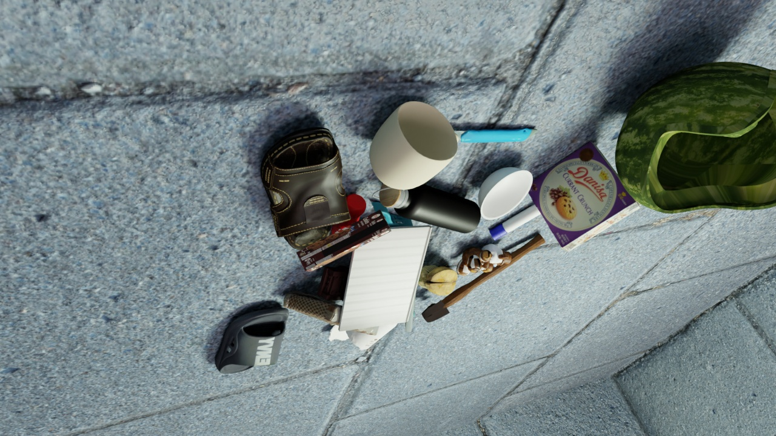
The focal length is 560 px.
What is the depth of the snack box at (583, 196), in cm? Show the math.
Edge pixels: (543, 218), (615, 170)
Actual span across the line of sight ≈ 15.5 cm
Span in the image = √((615 − 543)² + (218 − 170)²) = 87 px
Depth = focal length × actual span / span in the image = 560 × 15.5 / 87 = 99.8 cm
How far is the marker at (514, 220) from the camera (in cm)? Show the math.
Edge pixels: (491, 235), (538, 209)
Actual span across the line of sight ≈ 10.9 cm
Span in the image = √((538 − 491)² + (235 − 209)²) = 54 px
Depth = focal length × actual span / span in the image = 560 × 10.9 / 54 = 113.0 cm
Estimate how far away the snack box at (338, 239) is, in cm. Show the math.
Edge pixels: (301, 263), (385, 219)
Actual span across the line of sight ≈ 14.5 cm
Span in the image = √((385 − 301)² + (263 − 219)²) = 95 px
Depth = focal length × actual span / span in the image = 560 × 14.5 / 95 = 85.5 cm
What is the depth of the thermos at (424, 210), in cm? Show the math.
Edge pixels: (379, 191), (479, 218)
Actual span across the line of sight ≈ 17.1 cm
Span in the image = √((479 − 379)² + (218 − 191)²) = 104 px
Depth = focal length × actual span / span in the image = 560 × 17.1 / 104 = 92.1 cm
